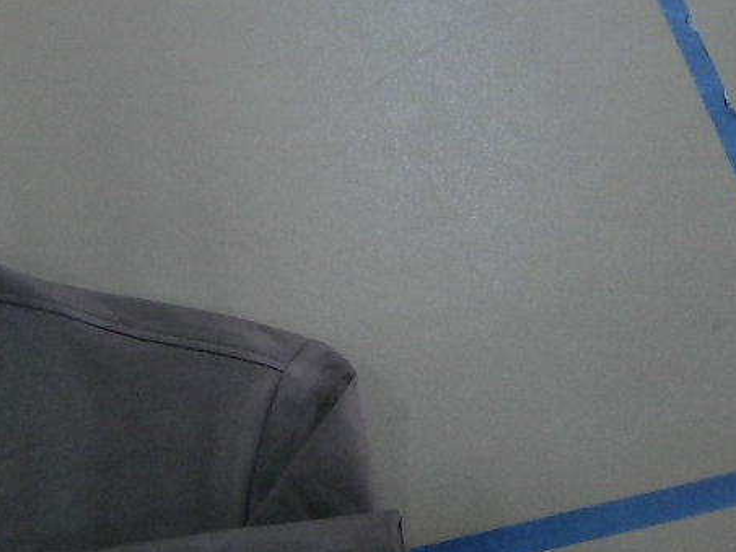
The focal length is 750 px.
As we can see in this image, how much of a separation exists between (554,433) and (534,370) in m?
0.022

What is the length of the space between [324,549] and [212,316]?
9.1 cm

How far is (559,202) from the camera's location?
0.282m

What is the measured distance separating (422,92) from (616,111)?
2.99 inches

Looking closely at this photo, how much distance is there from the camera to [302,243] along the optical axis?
0.928 feet

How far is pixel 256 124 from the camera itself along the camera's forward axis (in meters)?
0.302

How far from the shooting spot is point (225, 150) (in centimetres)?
29.8

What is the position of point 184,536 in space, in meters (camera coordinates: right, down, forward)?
(-0.059, 0.084, 0.244)

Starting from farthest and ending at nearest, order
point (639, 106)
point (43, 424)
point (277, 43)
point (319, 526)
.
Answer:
1. point (277, 43)
2. point (639, 106)
3. point (43, 424)
4. point (319, 526)

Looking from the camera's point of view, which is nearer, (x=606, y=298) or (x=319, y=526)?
(x=319, y=526)

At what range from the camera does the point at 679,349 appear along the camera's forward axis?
26.0 centimetres

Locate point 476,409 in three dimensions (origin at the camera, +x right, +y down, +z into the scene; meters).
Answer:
(0.037, 0.045, 0.257)

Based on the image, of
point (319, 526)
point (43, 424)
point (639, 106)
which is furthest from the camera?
point (639, 106)

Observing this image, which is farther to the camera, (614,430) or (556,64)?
(556,64)

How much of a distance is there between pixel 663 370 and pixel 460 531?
3.47 inches

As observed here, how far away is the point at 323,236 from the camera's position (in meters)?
0.283

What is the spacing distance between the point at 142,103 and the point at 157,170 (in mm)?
33

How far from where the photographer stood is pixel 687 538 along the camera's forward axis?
239 millimetres

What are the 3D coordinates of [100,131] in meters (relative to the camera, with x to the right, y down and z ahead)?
(-0.109, -0.059, 0.305)

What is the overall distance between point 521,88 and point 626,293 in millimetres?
92

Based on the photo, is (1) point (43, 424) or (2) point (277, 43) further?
(2) point (277, 43)

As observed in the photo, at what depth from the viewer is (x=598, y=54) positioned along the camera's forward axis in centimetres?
30.4

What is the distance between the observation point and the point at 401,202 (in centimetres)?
28.6
